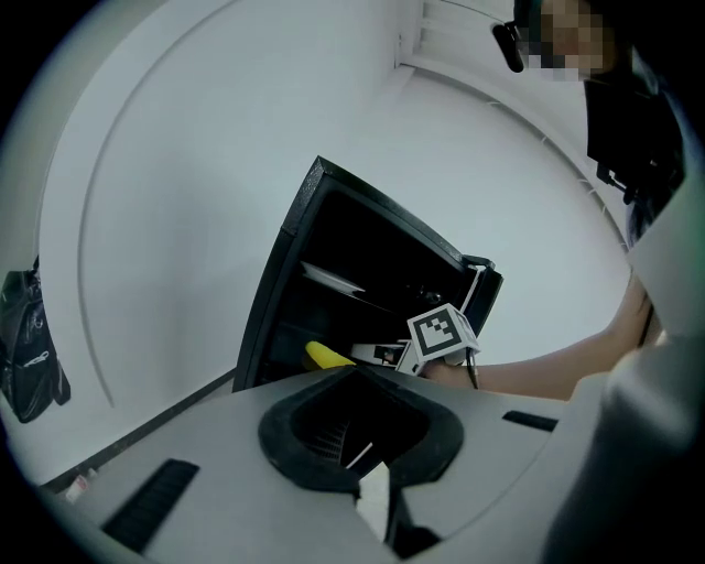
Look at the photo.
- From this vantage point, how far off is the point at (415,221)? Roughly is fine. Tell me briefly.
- The depth at the point at (415,221) is 10 inches.
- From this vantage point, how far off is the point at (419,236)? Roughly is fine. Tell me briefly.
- The depth at the point at (419,236) is 10 inches.
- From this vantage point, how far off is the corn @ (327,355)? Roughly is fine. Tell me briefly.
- The depth at the corn @ (327,355) is 16 inches.
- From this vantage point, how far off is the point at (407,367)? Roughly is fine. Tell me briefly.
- The depth at the point at (407,367) is 8 inches.
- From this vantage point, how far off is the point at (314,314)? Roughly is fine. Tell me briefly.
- The depth at the point at (314,314) is 22 inches.
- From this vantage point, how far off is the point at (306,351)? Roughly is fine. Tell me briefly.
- The depth at the point at (306,351) is 16 inches.
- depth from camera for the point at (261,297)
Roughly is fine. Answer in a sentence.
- The z-distance from the camera to the point at (261,297) is 8 inches.
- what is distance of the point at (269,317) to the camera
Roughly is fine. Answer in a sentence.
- The point at (269,317) appears at a camera distance of 8 inches.
